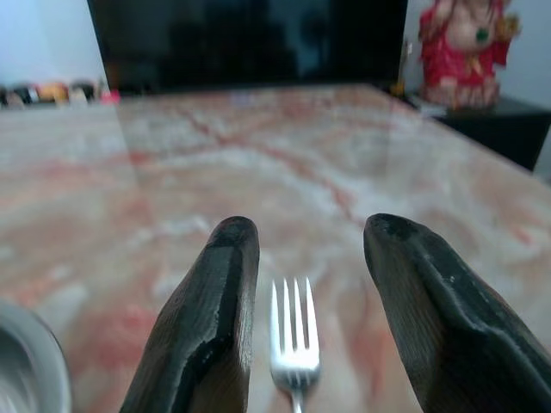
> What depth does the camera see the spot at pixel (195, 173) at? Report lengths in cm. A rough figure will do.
The spot at pixel (195, 173) sits about 36 centimeters away.
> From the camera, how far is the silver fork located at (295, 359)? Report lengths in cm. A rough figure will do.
The camera is 16 centimeters from the silver fork located at (295, 359).
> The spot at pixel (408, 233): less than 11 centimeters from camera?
Yes
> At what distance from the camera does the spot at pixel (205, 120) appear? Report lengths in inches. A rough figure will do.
Roughly 21 inches.
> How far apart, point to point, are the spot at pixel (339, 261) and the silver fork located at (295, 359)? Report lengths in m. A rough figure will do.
Straight line: 0.08 meters.
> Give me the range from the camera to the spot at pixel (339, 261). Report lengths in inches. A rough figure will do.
About 9 inches from the camera.
